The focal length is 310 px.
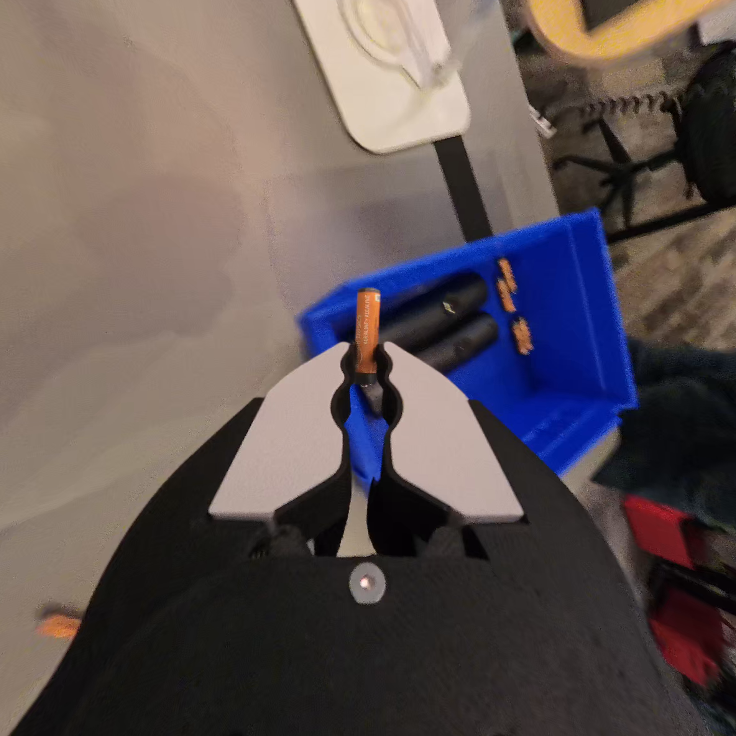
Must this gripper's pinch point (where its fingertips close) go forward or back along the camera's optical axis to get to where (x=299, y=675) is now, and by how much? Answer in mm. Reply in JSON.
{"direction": "back", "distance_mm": 104}

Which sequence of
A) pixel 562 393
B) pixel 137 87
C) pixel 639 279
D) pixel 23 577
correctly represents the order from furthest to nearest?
pixel 639 279 > pixel 562 393 > pixel 137 87 > pixel 23 577

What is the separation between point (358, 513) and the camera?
0.973ft

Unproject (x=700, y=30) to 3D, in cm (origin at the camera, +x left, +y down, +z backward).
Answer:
(-247.3, -251.3, -229.6)

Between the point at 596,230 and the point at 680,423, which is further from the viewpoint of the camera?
the point at 680,423

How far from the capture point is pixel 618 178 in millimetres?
1594

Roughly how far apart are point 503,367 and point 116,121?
0.42 m

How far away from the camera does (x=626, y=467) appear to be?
2.833ft

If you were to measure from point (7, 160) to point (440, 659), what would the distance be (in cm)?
32.1

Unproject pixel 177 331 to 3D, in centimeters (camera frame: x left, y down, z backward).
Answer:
(14.2, -2.7, -22.9)

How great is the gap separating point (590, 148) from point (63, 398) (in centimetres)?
247.4

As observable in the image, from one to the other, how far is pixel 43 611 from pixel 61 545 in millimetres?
41

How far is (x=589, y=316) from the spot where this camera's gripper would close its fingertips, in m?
0.31

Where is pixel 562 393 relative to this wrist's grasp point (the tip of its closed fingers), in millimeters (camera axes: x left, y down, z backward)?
(-244, 41, -243)

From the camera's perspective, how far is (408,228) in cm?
32.1

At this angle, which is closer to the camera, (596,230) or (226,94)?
(226,94)

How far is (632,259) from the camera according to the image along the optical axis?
2003 mm

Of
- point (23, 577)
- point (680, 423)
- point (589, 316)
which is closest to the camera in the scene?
point (23, 577)

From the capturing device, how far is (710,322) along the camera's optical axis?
2.58 m

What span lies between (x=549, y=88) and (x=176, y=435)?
229.9cm

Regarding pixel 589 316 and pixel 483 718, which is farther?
pixel 589 316

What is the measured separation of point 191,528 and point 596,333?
39.8 centimetres

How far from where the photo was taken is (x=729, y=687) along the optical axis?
2261 mm

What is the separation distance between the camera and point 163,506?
6.4cm

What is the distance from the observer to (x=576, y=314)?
0.34 meters

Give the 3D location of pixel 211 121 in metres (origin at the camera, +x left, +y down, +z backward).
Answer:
(0.122, -0.191, -0.239)

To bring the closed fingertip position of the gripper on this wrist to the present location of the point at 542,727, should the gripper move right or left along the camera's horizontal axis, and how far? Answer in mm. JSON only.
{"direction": "right", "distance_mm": 21}
